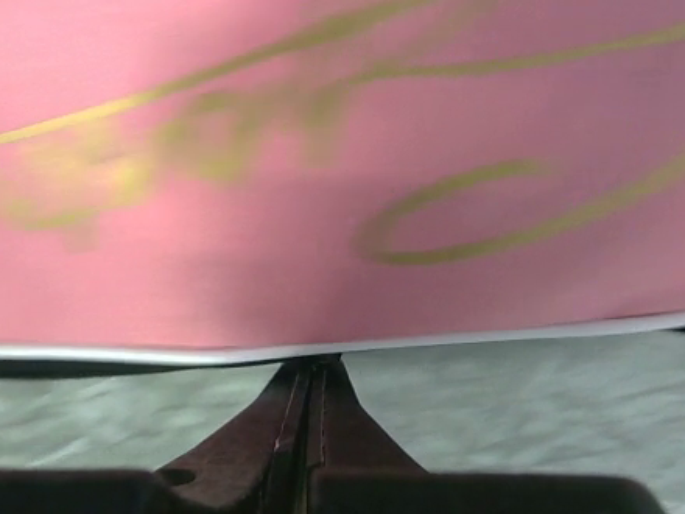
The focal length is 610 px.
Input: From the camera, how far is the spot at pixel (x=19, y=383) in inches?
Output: 6.2 inches.
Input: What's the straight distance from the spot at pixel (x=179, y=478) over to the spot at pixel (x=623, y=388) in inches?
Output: 5.6 inches.
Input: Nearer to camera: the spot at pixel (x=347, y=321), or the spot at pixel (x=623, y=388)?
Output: The spot at pixel (x=347, y=321).
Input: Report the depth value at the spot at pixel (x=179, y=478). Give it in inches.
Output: 2.8 inches.
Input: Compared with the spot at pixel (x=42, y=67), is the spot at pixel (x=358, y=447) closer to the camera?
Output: Yes.
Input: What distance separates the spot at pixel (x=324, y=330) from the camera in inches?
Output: 5.4 inches.
